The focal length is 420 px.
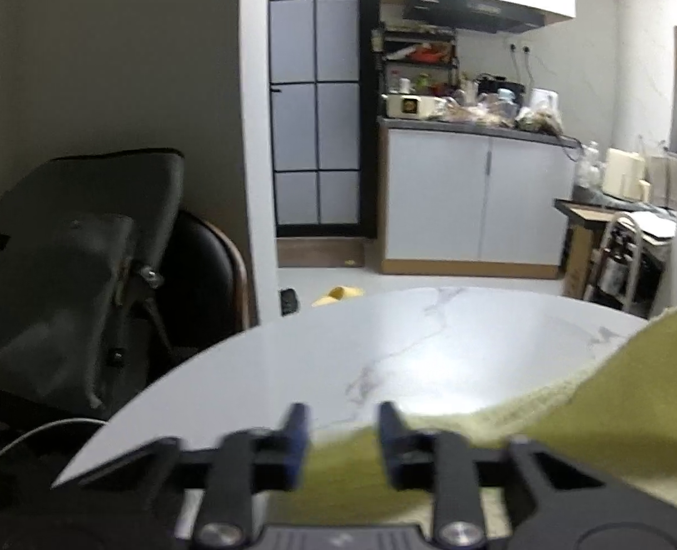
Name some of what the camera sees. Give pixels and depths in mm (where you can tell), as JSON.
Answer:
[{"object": "glass door", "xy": [317, 90]}, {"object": "round white marble table", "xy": [429, 335], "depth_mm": 311}, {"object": "yellow-green towel", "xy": [651, 402]}, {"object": "dark bag", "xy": [84, 279], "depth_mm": 470}, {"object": "kitchen counter", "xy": [479, 196], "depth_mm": 1886}]

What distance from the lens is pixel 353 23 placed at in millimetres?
2036

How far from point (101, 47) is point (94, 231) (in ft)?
1.179

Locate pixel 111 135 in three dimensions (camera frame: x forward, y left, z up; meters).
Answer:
(0.622, 0.400, 0.257)

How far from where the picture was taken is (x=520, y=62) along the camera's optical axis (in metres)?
2.028

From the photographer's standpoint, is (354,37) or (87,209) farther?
(354,37)

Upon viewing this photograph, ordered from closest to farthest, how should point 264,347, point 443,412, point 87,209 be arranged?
point 443,412, point 264,347, point 87,209

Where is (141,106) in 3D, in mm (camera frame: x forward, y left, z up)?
(607, 335, 297)

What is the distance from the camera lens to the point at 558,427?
15.2 cm

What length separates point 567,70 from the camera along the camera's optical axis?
6.621 feet

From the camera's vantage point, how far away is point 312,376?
26.7cm

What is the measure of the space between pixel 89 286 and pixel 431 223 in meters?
1.697

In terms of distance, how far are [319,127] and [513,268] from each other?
1.345 metres

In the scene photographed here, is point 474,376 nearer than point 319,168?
Yes

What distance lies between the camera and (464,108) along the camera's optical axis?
69.82 inches

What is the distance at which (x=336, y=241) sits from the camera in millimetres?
2484

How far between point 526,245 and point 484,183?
40.8 centimetres

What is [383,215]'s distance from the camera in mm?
2054
